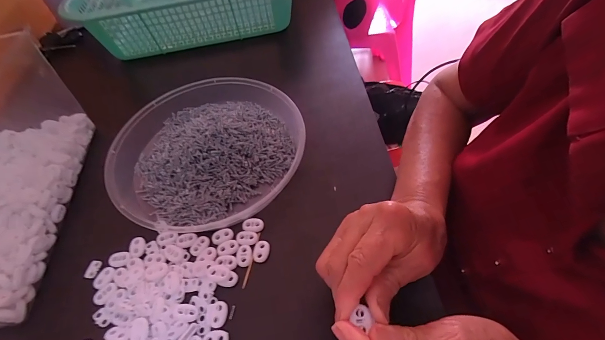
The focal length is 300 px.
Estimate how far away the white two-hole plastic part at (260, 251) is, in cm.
31.2
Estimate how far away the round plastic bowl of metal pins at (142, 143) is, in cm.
37.8
